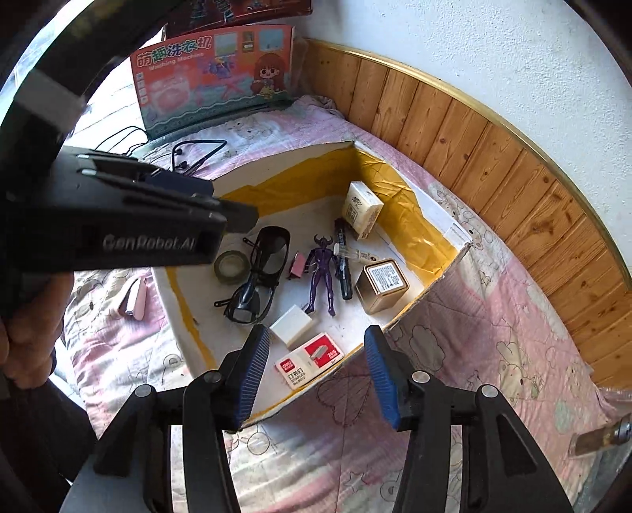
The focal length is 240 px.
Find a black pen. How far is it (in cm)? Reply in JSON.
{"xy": [343, 273], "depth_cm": 32.1}
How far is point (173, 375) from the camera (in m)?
0.228
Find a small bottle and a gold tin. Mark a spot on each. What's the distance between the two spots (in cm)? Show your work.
Small bottle: at (345, 251), depth ~ 33.9 cm
Gold tin: at (380, 285), depth ~ 27.3 cm
Gap across the image ~ 5.4 cm
Depth gap = 33.9 - 27.3 = 6.6 cm
Distance = sqrt(gap across the image**2 + depth gap**2) = sqrt(5.4**2 + 6.6**2) = 8.5 cm
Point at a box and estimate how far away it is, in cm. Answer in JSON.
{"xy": [297, 189], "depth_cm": 34.1}
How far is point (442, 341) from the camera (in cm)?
29.6
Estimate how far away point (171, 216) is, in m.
0.064
